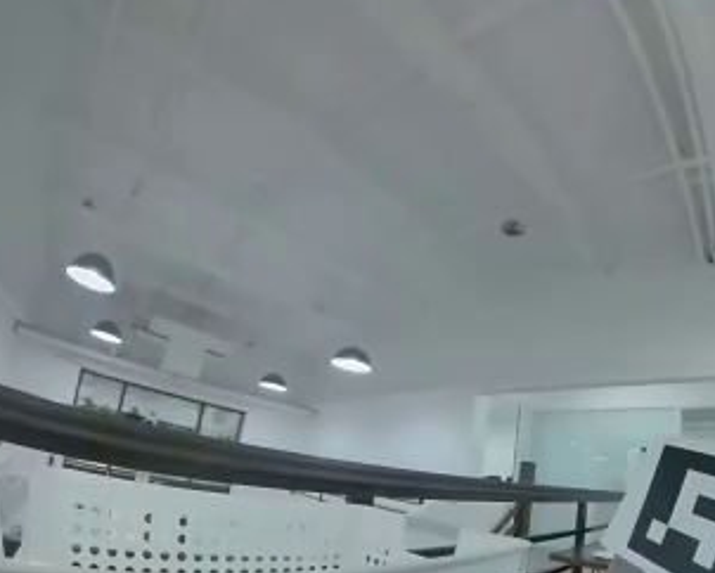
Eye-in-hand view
Operator: Quick one: depth of the surface at (x=562, y=470) (metres)?
Robot: I'd say 4.3 m.
Operator: Please tell me the depth of the surface at (x=259, y=280) as seen from the camera. [metres]
Robot: 6.1 m from the camera.
Operator: How far is the surface at (x=332, y=401) from where the picture was taken (metres)?
Robot: Looks like 6.8 m.
Operator: Distance, the surface at (x=384, y=242) to the surface at (x=453, y=181) (metres)?
Robot: I get 1.4 m.
